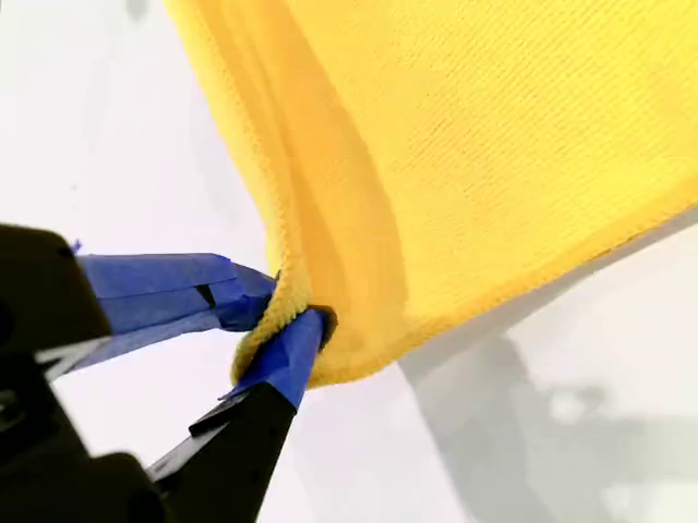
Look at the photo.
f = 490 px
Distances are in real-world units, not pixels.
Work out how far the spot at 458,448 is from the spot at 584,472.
It comes to 42 mm.

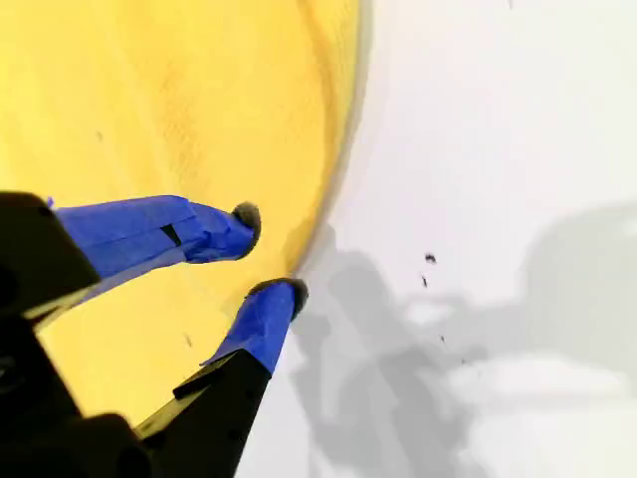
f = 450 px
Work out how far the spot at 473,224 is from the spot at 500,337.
It comes to 37 mm.

